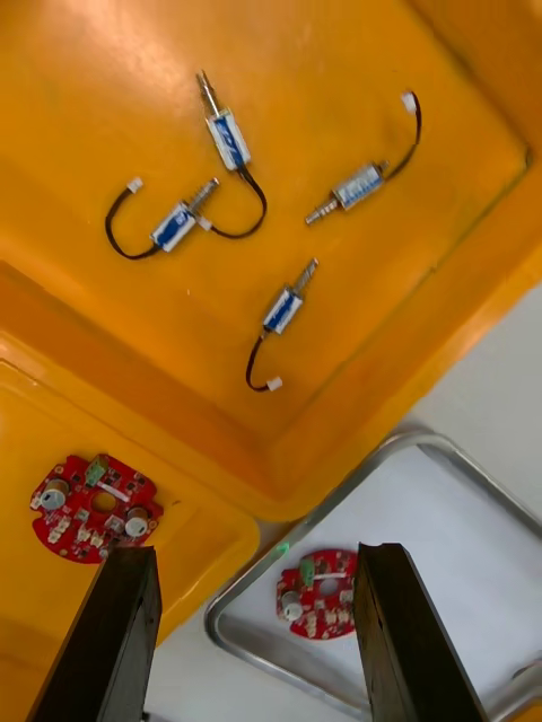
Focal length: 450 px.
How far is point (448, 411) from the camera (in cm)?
34.6
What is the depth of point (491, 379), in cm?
34.1
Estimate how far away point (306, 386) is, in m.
0.325
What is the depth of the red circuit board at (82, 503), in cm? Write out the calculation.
Real size ≈ 9.1 cm
Edges: (45, 478), (142, 543)
Apparent size = √((142 - 45)² + (543 - 478)²) = 117 px
Distance from the camera = focal length × real size / apparent size = 450 × 9.1 / 117 = 35.0 cm
